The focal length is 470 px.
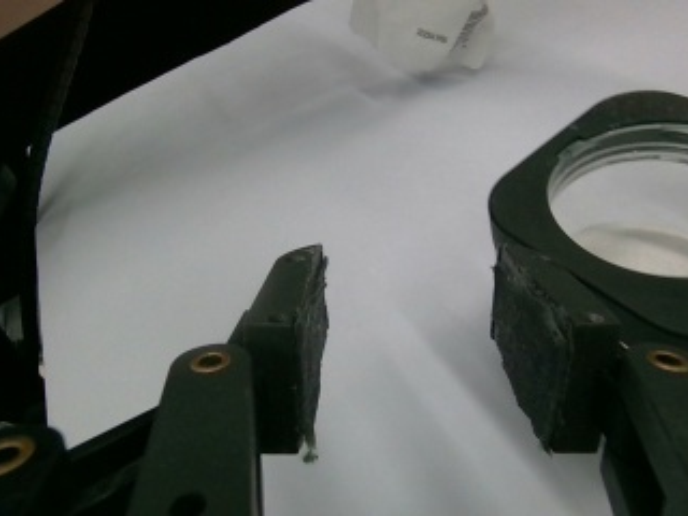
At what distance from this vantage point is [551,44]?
316 mm

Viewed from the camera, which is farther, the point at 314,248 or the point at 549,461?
the point at 549,461

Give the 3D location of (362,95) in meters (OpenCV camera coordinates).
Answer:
(0.014, -0.120, 0.343)

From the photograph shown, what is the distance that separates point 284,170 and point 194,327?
0.120 m

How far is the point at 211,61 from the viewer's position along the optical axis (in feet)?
1.531

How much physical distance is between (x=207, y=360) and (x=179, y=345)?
0.609 feet

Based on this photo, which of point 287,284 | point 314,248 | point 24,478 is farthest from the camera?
point 314,248

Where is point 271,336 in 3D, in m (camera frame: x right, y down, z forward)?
(-0.011, 0.012, 0.075)

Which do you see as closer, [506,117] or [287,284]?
[287,284]

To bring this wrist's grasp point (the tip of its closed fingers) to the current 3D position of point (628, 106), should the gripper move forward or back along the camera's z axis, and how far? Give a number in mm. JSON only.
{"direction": "forward", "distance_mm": 26}

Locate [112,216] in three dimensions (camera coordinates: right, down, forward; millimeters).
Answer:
(-163, -30, 341)

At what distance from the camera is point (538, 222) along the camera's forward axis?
4.78 inches

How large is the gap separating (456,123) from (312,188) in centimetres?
9.9

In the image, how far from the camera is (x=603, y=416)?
0.070 meters

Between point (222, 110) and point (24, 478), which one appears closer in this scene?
point (24, 478)

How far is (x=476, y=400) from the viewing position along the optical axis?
0.179m

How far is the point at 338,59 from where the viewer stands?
0.392 meters

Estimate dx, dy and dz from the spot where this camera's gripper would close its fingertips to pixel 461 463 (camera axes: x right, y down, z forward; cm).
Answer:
(2.7, 6.8, 5.5)

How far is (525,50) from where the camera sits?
1.052ft

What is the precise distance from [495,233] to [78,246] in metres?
0.300

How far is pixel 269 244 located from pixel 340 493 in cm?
14.4

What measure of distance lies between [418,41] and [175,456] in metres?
0.304

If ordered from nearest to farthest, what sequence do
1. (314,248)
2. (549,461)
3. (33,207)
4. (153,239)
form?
(314,248) → (549,461) → (153,239) → (33,207)

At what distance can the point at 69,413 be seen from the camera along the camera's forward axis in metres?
0.238

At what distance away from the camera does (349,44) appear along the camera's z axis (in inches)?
15.87

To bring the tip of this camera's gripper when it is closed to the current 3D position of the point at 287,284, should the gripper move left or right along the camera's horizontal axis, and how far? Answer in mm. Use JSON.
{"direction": "left", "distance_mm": 26}

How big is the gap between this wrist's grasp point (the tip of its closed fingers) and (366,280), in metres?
0.122
